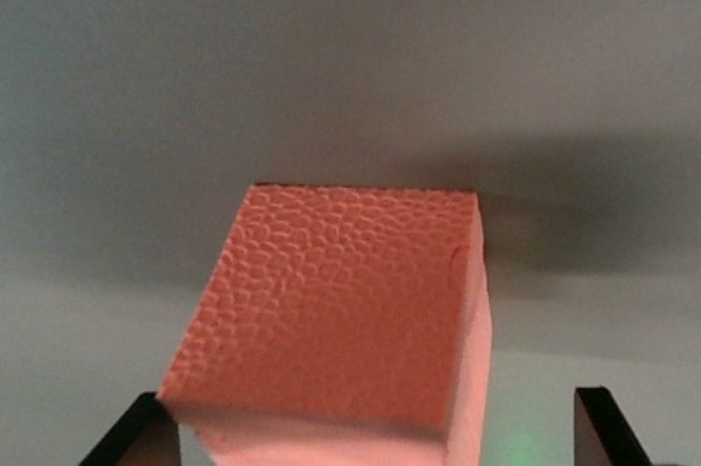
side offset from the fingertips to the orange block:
left by 0.8 cm
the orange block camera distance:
13.2 cm
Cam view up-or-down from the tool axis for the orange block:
up
